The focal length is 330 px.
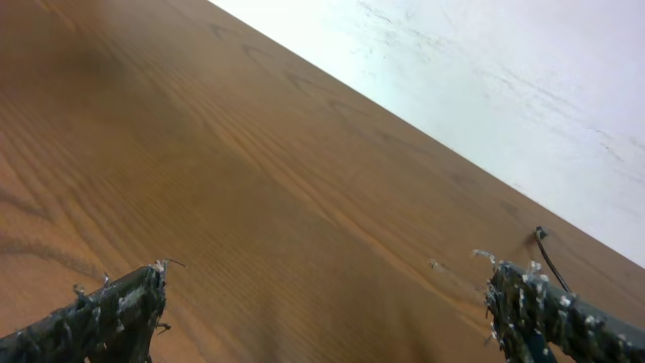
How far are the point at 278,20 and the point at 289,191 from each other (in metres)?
0.465

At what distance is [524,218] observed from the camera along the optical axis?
19.80 inches

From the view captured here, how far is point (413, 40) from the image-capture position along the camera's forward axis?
556 millimetres

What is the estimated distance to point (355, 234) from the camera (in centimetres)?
34.4

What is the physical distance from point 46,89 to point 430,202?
0.467 meters

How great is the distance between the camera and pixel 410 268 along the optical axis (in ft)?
1.104

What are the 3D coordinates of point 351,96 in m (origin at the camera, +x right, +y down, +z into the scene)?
(0.060, -0.157, 0.614)

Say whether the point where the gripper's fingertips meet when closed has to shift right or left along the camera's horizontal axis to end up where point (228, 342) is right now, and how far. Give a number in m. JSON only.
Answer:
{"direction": "left", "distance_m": 0.062}

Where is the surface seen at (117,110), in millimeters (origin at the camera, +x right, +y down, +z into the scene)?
(-221, -76, 356)

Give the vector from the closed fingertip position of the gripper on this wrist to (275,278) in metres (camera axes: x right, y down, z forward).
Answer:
(-0.036, 0.047, 0.177)

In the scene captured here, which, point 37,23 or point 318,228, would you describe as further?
point 37,23

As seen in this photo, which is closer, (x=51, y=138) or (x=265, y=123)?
(x=51, y=138)

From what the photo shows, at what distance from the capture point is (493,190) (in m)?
0.536

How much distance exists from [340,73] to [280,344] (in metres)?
0.534

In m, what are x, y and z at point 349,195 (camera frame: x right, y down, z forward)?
(0.035, 0.018, 0.391)

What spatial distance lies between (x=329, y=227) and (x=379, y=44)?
397mm

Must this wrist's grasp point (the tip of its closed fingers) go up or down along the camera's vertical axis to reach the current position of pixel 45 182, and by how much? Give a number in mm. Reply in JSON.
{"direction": "up", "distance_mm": 33}

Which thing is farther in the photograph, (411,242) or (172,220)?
(411,242)

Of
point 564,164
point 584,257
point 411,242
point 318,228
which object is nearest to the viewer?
point 318,228

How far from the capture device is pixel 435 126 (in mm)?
595

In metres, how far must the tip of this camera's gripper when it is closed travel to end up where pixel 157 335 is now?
0.169

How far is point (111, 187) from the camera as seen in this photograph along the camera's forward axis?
0.921 ft

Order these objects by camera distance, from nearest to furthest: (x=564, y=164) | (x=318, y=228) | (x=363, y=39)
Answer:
(x=318, y=228) → (x=564, y=164) → (x=363, y=39)

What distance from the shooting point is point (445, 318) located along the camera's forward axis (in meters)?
0.305

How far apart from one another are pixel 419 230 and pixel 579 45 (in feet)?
1.160

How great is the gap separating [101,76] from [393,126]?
438 mm

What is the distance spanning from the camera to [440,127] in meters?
0.592
